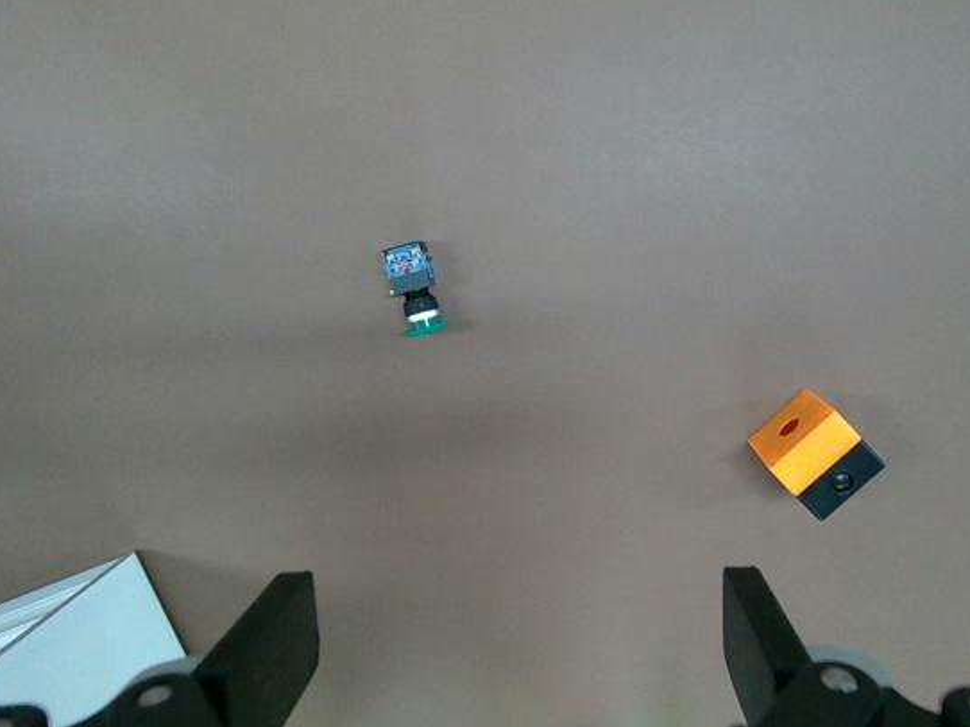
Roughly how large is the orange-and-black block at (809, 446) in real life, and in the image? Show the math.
Actual size ~ 8.8 cm
Opposite edges: (779, 413), (851, 493)
Size in the image = sqrt((851 - 779)**2 + (493 - 413)**2) = 108 px
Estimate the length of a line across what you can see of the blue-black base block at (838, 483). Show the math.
Actual size ~ 7.0 cm
Opposite edges: (810, 508), (875, 452)
Size in the image = sqrt((875 - 810)**2 + (508 - 452)**2) = 86 px
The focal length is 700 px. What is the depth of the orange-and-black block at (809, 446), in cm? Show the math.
Depth = focal length * actual size / size in the image = 700 * 8.8 / 108 = 57.0 cm
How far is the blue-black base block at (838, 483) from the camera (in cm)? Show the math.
Depth = focal length * actual size / size in the image = 700 * 7.0 / 86 = 57.0 cm
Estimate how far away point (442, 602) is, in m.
0.67
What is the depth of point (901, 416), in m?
0.63
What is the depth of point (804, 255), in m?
0.60
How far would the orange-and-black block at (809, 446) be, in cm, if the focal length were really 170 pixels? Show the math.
Depth = focal length * actual size / size in the image = 170 * 8.8 / 108 = 13.9 cm
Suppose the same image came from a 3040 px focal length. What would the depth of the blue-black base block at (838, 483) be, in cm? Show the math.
Depth = focal length * actual size / size in the image = 3040 * 7.0 / 86 = 247.4 cm
